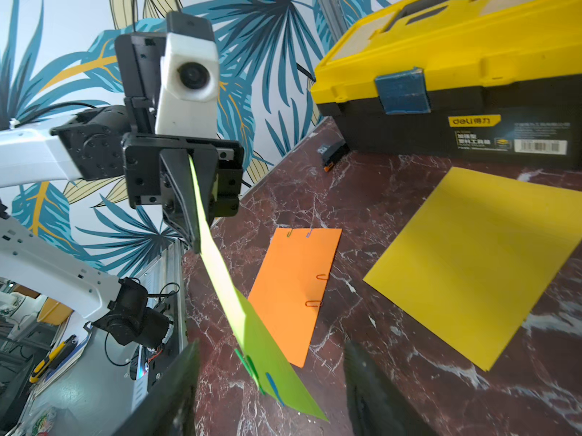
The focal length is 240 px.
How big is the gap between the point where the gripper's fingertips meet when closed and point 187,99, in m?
0.16

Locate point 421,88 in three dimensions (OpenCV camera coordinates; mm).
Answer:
(160, -149, 316)

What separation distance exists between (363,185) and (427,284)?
20.7cm

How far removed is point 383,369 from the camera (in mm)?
287

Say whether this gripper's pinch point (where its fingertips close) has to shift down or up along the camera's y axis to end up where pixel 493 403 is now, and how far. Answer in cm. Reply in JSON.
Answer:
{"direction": "down", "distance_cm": 10.2}

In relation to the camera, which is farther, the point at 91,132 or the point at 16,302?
the point at 16,302

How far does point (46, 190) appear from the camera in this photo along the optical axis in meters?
0.56

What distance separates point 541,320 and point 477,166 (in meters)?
0.20

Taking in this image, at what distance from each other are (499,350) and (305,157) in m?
0.49

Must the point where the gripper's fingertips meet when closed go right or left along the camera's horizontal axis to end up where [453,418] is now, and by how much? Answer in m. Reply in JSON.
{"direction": "right", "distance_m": 0.155}

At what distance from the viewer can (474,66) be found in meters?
0.26

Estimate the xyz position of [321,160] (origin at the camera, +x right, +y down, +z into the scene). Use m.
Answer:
(0.069, -0.127, 0.588)

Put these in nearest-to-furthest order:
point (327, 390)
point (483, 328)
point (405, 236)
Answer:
point (483, 328)
point (327, 390)
point (405, 236)

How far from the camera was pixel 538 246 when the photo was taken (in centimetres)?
28.3

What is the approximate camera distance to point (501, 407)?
0.23 metres

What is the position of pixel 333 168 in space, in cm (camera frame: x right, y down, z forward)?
(9.1, -10.2, 54.8)

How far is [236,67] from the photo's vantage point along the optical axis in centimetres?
62.0

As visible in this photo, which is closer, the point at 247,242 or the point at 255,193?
the point at 247,242

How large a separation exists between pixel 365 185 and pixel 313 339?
0.879 ft

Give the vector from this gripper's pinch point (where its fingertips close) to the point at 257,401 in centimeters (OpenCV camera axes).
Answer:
(-3.9, 18.5, 24.0)

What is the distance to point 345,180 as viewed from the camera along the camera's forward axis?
50.3 centimetres

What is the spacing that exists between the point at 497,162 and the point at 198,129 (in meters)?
0.38

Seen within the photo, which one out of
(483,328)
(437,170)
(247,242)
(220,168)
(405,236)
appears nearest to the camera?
(220,168)

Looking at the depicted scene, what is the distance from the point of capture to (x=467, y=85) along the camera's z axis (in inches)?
11.11

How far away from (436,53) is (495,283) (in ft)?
0.80

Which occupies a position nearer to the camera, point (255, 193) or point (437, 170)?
point (437, 170)

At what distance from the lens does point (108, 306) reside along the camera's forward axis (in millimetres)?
389
